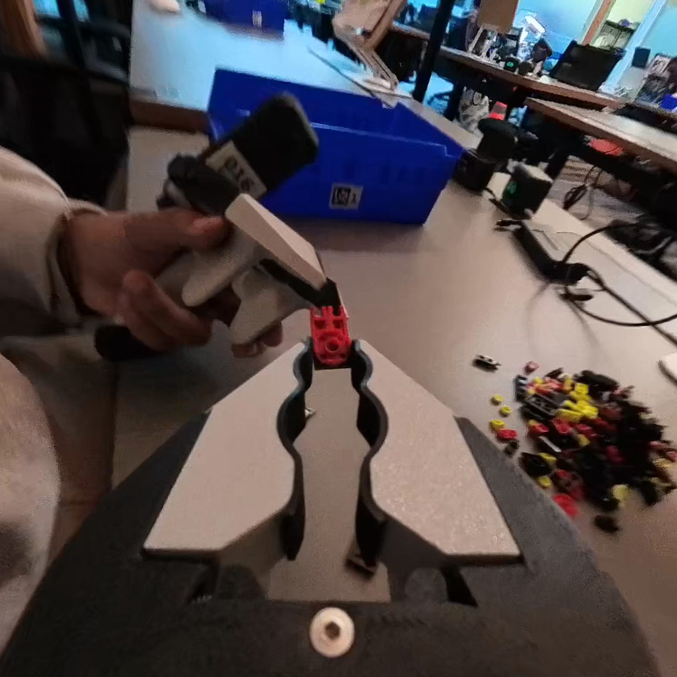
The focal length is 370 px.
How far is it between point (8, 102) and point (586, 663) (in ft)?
4.257

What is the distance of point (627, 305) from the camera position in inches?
19.75

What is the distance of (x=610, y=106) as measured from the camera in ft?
7.482

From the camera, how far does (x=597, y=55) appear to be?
279.9 centimetres

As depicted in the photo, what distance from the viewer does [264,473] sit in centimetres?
7.5

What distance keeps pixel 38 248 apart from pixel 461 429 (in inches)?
10.85

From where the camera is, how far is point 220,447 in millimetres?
82

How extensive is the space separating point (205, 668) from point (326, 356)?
107 mm

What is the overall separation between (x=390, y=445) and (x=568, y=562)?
0.126 ft

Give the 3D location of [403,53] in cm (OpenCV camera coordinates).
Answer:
(62.8, -272.3, 394.3)

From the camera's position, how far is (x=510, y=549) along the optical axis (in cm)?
6.1

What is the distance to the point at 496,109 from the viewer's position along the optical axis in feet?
12.065

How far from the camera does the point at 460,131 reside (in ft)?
3.196

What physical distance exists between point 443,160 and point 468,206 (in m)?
0.202

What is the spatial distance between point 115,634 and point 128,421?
0.196 metres

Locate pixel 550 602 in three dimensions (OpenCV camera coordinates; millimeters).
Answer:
(32, 41, 53)

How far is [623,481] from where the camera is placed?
10.41 inches

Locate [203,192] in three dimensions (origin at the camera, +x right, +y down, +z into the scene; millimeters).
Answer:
(-66, -69, 188)
